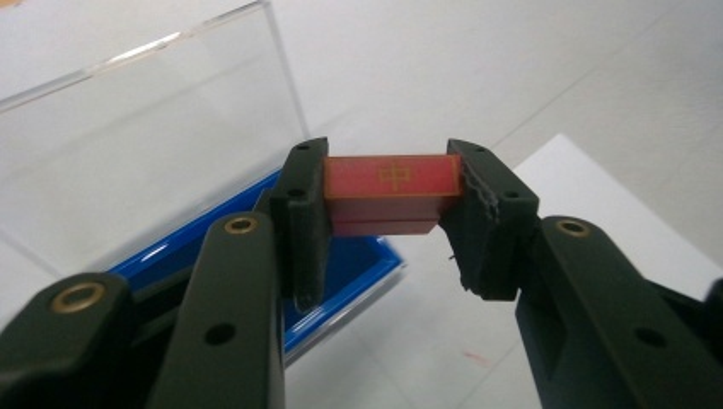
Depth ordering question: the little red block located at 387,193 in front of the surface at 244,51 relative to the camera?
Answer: yes
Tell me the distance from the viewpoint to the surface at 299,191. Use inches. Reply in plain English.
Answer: Seen from the camera, the surface at 299,191 lies at a depth of 3.2 in.
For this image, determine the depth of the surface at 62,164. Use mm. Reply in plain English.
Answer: The surface at 62,164 has a depth from the camera of 215 mm.
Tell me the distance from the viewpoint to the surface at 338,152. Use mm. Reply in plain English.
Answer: The distance from the camera to the surface at 338,152 is 237 mm.
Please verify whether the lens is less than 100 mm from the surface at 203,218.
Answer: no
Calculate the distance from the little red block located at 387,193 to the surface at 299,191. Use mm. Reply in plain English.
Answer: The distance of the little red block located at 387,193 from the surface at 299,191 is about 24 mm.
